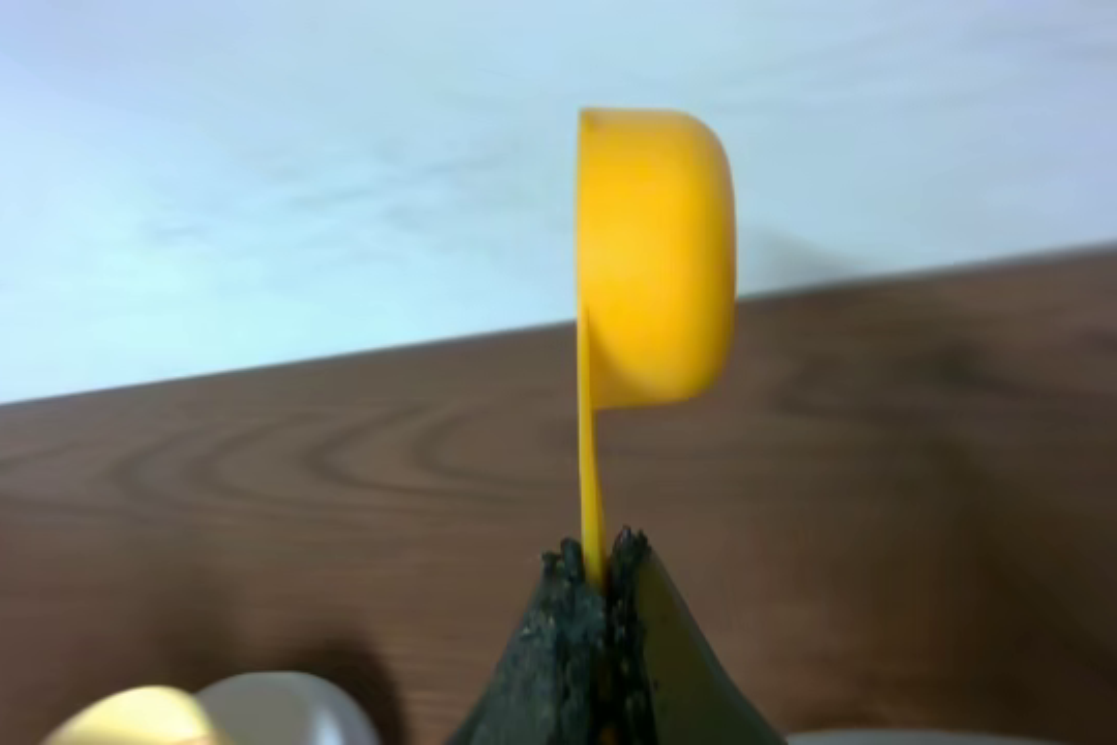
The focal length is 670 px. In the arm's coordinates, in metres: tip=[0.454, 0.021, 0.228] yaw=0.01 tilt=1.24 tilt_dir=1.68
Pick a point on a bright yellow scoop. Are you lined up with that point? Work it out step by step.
Bright yellow scoop: at (656, 224)
Where the gripper would land, going straight down: below the picture
Gap right in the picture ≈ 0.020 m
Gap up in the picture ≈ 0.059 m
Picture right, in the arm's axes = (cos(yaw), sin(yaw)) = (cos(0.01), sin(0.01)) = (1.000, 0.010)
Picture up, in the arm's axes = (-sin(yaw), cos(yaw)) = (-0.010, 1.000)
Move = gap right × picture right + gap up × picture up = 0.020 × (1.000, 0.010) + 0.059 × (-0.010, 1.000) = (0.019, 0.059) m
Goal = tip + move = (0.454, 0.021) + (0.019, 0.059) = (0.473, 0.080) m
Distance to move = √(0.019² + 0.059²) = 0.062 m
Lined up (within 0.02 m)? 0.062 ≥ 0.02, so no
